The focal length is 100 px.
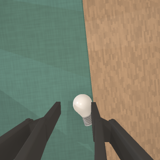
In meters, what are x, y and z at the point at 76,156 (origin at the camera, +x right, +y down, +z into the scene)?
(-0.005, 0.151, 0.201)

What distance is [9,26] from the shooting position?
0.200 meters

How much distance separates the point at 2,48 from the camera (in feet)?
0.667

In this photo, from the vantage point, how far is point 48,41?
0.195 m

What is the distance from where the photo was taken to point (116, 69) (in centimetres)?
89.2

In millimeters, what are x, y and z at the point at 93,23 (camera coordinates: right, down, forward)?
(125, -498, 890)

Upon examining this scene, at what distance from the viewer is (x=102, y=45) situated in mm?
892

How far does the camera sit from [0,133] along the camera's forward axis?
0.212m

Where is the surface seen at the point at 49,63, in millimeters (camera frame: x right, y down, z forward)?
(-57, -32, 197)

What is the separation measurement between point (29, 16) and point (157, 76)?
3.425 feet

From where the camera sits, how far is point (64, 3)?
0.189 m

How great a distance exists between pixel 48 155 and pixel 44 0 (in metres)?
0.297

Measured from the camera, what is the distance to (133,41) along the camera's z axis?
866mm

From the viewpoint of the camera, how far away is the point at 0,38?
0.665 ft

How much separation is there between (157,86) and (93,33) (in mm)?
751

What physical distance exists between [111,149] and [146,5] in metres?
1.339
